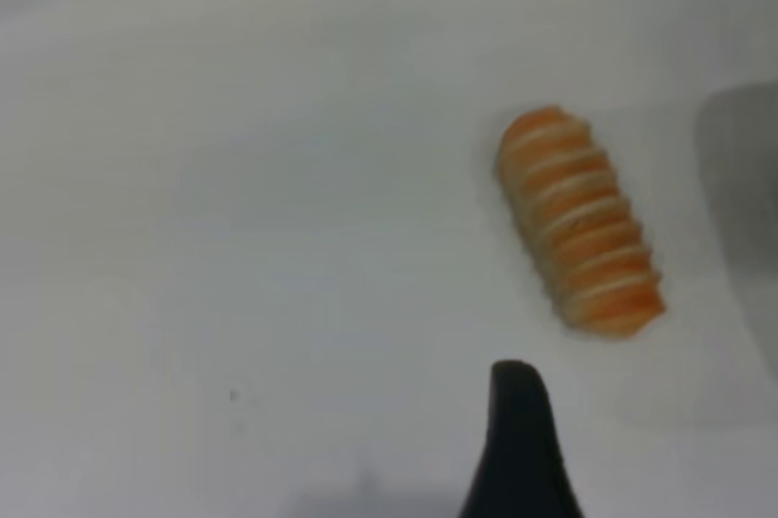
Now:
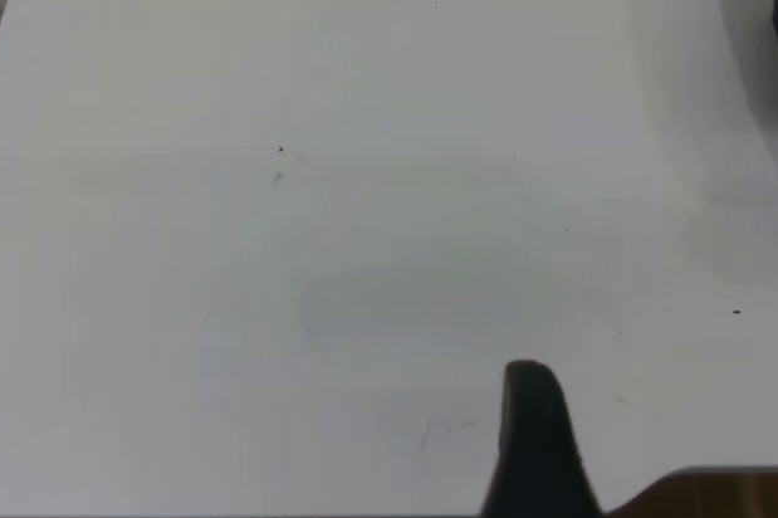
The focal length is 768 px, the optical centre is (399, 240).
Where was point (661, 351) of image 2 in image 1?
out of view
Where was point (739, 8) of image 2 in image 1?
[712, 141]
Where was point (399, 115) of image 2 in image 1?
[353, 331]
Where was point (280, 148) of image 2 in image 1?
[227, 395]
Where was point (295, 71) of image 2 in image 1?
[231, 290]
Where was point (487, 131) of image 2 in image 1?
[452, 339]
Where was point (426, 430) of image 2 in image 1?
out of view
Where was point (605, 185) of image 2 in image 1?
[588, 393]
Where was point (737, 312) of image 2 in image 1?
out of view
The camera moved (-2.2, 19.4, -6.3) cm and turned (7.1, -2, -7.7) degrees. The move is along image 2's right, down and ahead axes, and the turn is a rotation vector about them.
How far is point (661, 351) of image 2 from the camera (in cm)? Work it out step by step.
Match in image 1: out of view, so can't triangulate
Depth ≈ 44.1 cm
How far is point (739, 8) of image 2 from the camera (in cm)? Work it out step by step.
Match in image 1: (712, 141)
Lens distortion: small
Corrected for the turn = (712, 141) rotated by (-7.1, 2, 7.7) degrees = (746, 281)
Parallax in y = 281 − 8 = 273 px
Pixels from centre = 281 − 240 = 41 px
Depth = (focal length × move down − pixels from centre × move ahead) / parallax = (768 × 19.4 − 41 × (-6.3)) / 273 = (14899.2 − (-258.3)) / 273 = 15157.5 / 273 = 55.5 cm
